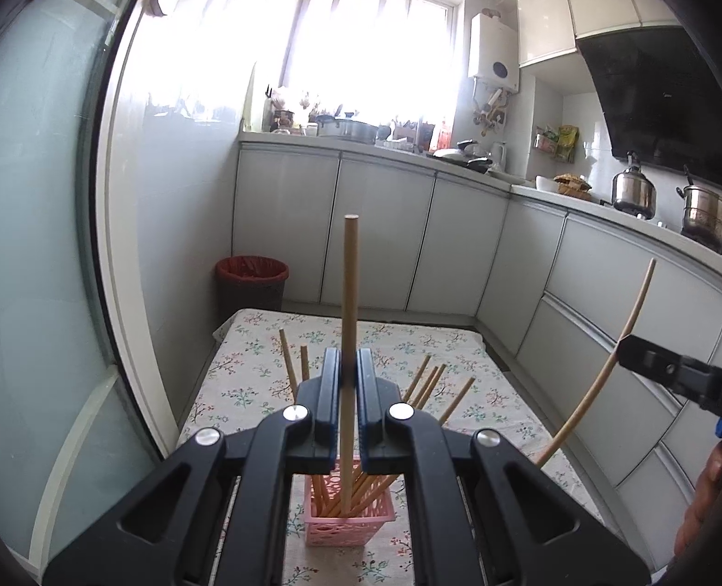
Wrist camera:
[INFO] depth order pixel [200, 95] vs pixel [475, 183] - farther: pixel [475, 183]
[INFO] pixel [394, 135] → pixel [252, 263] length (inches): 43.8
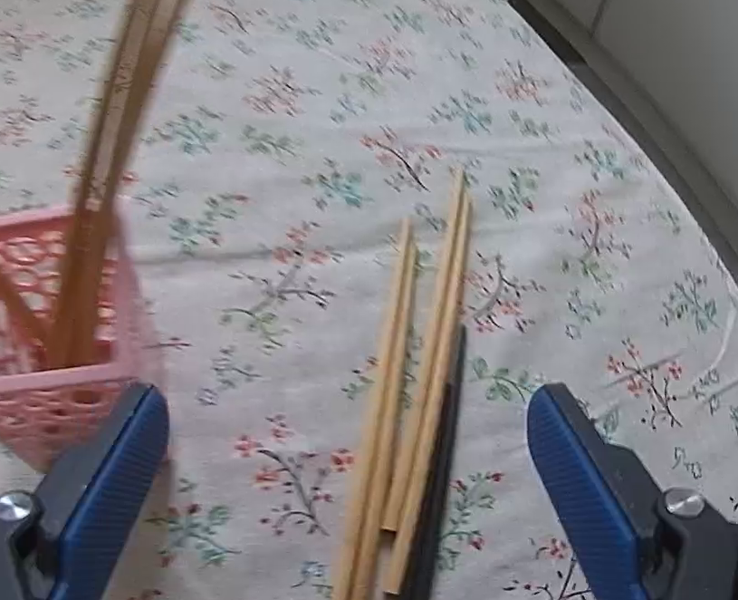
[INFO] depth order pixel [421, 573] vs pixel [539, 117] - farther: pixel [539, 117]
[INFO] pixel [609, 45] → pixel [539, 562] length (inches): 38.9
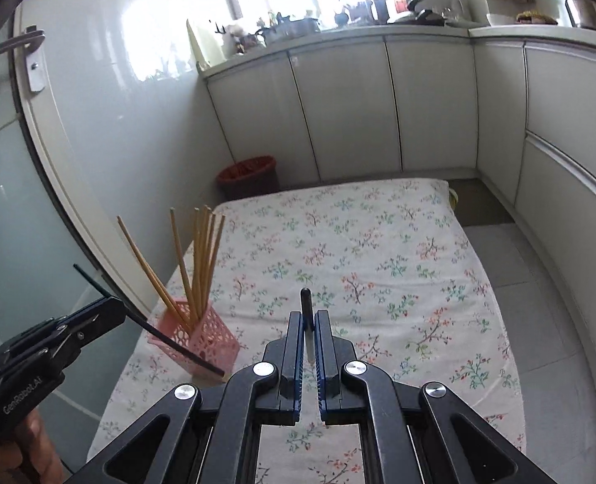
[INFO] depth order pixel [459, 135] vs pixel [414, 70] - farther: pixel [459, 135]
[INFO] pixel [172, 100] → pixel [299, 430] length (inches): 40.1
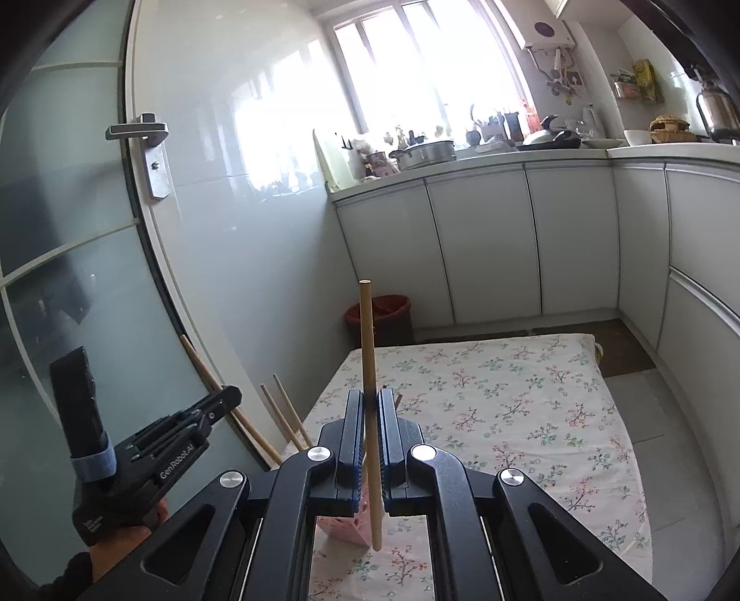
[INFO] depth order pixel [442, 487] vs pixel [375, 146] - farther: pixel [375, 146]
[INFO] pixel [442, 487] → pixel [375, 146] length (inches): 69.9
